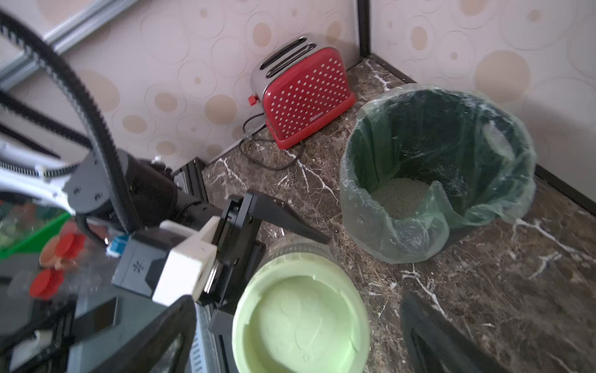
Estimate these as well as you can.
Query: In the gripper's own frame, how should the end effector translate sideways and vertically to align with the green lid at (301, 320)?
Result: 2mm right, 29mm down
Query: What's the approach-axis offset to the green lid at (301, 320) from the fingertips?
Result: Approximately 12mm
